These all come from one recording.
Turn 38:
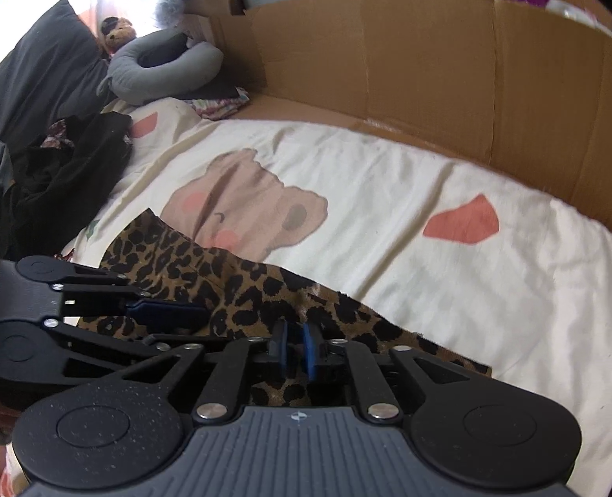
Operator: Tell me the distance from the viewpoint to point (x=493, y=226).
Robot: Approx. 8.3 in
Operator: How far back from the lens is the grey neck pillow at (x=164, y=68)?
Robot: Approx. 18.1 in
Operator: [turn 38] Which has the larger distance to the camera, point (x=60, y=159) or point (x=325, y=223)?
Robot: Point (x=60, y=159)
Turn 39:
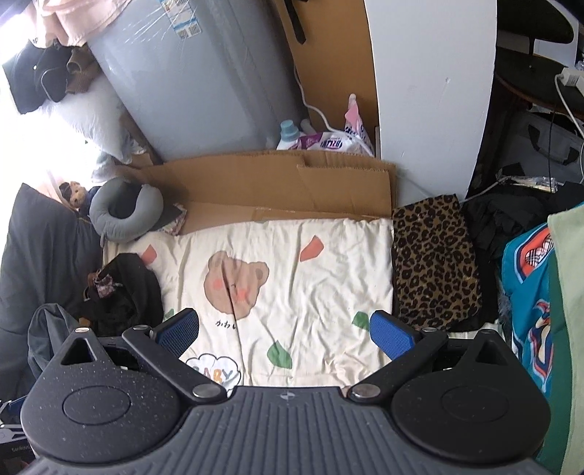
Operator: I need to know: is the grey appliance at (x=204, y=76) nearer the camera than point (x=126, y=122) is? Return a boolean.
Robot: True
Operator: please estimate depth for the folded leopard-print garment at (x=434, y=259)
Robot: Approx. 21.3 in
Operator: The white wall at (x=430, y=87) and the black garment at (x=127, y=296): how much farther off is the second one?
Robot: Approx. 11.6 in
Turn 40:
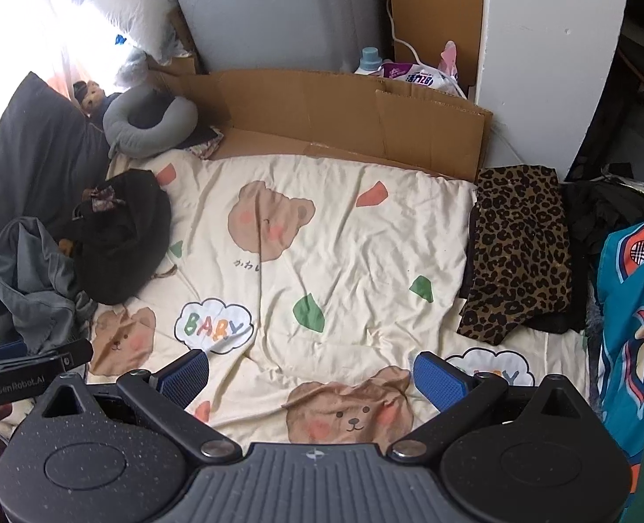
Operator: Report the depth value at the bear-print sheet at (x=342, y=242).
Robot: Approx. 25.0 in
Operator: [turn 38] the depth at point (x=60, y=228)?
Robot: Approx. 12.7 in
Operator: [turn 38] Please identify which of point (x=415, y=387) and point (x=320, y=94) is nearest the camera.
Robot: Point (x=415, y=387)
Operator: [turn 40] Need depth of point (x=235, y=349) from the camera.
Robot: Approx. 21.9 in
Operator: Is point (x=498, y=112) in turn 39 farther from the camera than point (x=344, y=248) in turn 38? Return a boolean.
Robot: True
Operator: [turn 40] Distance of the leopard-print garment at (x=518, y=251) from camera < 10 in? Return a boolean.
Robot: False
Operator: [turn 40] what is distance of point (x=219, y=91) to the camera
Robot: Approx. 31.9 in
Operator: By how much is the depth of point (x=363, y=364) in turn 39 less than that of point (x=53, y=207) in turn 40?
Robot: 4.8 in
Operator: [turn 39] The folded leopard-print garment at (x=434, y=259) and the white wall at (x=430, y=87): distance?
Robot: Approx. 14.0 in
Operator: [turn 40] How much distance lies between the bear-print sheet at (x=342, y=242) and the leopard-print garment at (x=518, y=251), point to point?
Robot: Approx. 12.9 in
